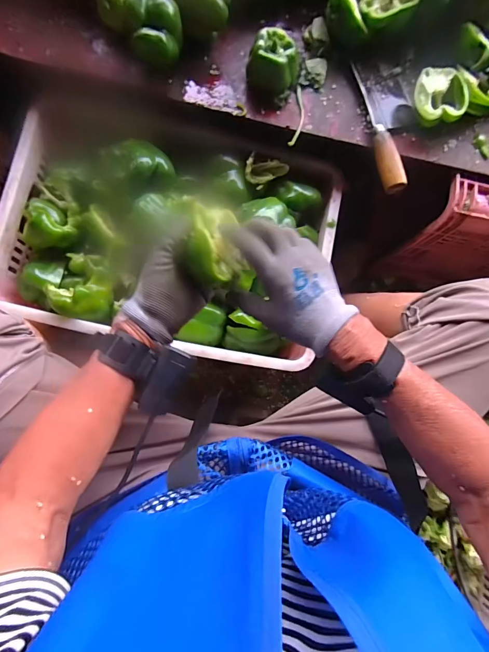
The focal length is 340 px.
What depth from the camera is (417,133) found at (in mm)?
541

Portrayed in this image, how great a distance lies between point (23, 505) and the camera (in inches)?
10.90

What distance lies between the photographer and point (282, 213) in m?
0.551

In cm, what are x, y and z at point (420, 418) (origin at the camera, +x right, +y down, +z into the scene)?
(16.4, 8.6, 32.1)

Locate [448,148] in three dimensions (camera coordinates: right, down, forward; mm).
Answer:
(321, -278, 540)

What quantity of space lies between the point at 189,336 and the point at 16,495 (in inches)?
12.39

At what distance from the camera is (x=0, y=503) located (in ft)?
0.896

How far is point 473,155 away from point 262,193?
1.108 ft

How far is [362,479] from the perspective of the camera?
15.76 inches

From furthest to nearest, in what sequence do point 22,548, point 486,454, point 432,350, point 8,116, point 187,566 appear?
point 8,116 → point 432,350 → point 486,454 → point 22,548 → point 187,566

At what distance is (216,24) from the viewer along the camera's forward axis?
500 millimetres

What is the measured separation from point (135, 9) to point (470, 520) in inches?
27.69

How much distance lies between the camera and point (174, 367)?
0.344 m

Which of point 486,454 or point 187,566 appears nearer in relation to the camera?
point 187,566

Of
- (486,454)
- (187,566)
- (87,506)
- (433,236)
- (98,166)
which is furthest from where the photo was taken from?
(433,236)

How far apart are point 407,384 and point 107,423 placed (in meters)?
0.288

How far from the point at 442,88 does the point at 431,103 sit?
2.4cm

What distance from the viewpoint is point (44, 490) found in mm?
291

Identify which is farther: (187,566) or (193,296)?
(193,296)

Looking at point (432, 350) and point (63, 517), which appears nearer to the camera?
point (63, 517)

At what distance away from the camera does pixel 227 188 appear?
1.817 ft

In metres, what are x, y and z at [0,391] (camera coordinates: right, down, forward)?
(-0.247, 0.066, 0.349)

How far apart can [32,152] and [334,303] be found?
1.798 feet
